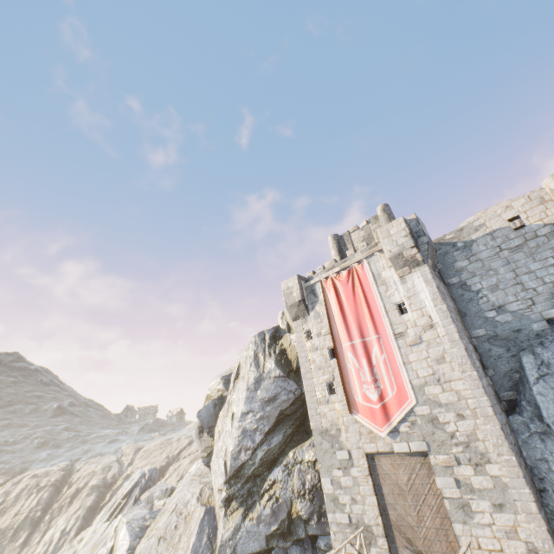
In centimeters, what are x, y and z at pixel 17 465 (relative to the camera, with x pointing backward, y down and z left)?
(-5109, 3473, 4782)

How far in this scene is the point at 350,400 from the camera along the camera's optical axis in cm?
1477

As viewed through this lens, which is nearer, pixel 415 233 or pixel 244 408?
pixel 415 233

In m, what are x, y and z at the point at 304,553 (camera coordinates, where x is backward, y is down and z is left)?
(-15.94, 15.91, -1.57)

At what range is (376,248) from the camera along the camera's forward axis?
15.9m

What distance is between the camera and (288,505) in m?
16.5

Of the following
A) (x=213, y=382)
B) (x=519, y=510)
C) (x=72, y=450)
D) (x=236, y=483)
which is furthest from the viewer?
(x=72, y=450)

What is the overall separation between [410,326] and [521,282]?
576cm

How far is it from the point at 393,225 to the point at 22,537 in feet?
180

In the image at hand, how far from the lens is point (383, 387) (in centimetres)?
1377

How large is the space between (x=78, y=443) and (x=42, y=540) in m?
37.3

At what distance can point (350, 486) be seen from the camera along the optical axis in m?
13.8

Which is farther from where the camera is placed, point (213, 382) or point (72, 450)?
point (72, 450)

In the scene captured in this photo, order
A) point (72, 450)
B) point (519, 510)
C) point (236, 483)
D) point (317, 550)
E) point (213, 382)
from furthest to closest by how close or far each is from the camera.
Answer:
point (72, 450)
point (213, 382)
point (236, 483)
point (317, 550)
point (519, 510)

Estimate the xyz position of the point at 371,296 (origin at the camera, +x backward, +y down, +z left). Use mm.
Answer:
(-15367, 1081, -5258)

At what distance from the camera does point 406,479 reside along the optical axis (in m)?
12.4

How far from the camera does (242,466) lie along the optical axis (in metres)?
18.3

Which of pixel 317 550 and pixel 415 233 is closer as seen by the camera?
pixel 415 233

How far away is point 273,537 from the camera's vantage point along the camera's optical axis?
16.4m

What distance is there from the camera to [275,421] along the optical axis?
18766mm

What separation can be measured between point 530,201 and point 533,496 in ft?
42.4

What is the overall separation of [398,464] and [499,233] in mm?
12679

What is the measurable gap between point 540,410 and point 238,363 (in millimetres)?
21802
